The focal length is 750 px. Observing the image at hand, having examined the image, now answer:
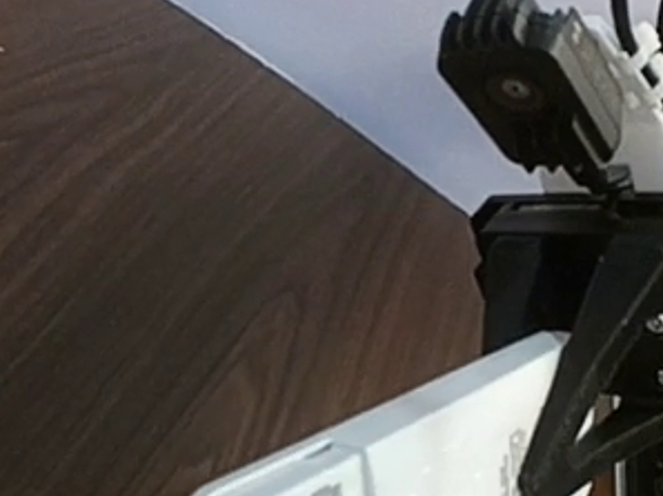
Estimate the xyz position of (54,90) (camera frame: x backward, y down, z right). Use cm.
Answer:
(-46.2, -10.6, -17.9)

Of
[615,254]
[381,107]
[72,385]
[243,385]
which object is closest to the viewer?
[615,254]

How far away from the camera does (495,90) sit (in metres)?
0.189

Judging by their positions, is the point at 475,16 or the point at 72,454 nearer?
the point at 475,16

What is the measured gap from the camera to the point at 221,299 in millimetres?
412

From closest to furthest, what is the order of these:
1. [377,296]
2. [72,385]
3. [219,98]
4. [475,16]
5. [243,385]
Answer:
[475,16] → [72,385] → [243,385] → [377,296] → [219,98]

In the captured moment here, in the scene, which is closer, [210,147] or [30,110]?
[30,110]

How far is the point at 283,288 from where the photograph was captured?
17.70 inches

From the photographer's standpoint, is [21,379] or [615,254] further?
[21,379]

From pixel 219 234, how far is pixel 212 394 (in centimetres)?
12.2

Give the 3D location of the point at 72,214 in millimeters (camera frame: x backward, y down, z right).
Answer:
(-393, -21, -141)

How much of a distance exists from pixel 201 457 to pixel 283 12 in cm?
48.2

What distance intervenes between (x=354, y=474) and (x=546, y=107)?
0.352 feet

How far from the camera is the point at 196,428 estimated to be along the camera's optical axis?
0.340m

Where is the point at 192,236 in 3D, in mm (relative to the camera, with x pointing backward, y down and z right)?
(-435, -7, -81)

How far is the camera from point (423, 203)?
637 mm

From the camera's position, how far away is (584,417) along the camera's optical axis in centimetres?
18.5

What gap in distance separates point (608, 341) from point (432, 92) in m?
0.527

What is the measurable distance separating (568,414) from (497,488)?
0.091ft

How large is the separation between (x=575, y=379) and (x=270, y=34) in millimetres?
583

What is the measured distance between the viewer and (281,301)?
43.9 centimetres

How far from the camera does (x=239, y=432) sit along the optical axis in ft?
1.155

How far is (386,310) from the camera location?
0.495 metres
